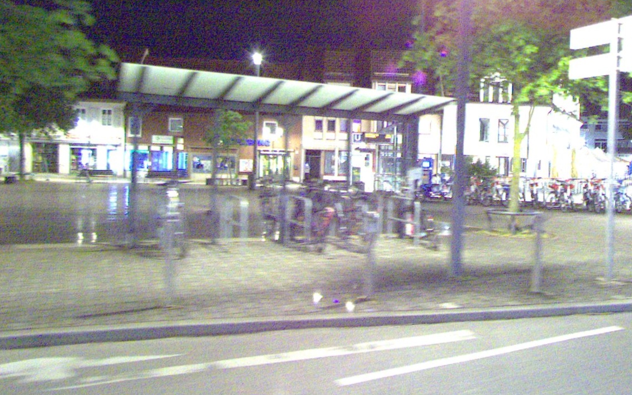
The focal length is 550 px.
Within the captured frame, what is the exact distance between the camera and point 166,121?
49156 mm

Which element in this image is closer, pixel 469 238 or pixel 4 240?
pixel 4 240

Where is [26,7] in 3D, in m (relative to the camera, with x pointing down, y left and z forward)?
(-2.68, 4.19, 8.53)

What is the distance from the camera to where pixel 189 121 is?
4900 cm

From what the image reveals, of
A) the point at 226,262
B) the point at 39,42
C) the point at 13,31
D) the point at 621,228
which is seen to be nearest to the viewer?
the point at 226,262

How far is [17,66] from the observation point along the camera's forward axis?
384 inches

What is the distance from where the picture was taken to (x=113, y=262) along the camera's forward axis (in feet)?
24.2

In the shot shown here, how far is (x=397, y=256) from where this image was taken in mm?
8001

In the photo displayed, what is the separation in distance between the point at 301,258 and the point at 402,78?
41.3 m

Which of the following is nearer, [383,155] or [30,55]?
[30,55]

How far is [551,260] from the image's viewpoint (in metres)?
7.87

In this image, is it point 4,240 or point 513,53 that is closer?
point 4,240

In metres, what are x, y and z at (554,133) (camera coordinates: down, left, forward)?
(-5.73, -22.29, 49.00)

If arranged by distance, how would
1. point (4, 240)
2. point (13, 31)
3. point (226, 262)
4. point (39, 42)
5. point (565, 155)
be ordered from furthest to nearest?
1. point (565, 155)
2. point (13, 31)
3. point (4, 240)
4. point (39, 42)
5. point (226, 262)

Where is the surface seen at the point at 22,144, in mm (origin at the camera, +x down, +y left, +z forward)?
(-4427, 24485, 49853)

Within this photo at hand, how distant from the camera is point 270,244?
29.4 ft

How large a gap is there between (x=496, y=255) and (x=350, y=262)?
2369 mm

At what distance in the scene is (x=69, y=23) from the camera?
8.41 meters

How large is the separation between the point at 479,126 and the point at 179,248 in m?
46.0

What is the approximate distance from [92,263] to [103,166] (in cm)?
3529

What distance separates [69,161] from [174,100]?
45.7m

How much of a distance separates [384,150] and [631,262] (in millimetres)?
26953

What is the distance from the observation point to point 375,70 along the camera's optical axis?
47.2 meters
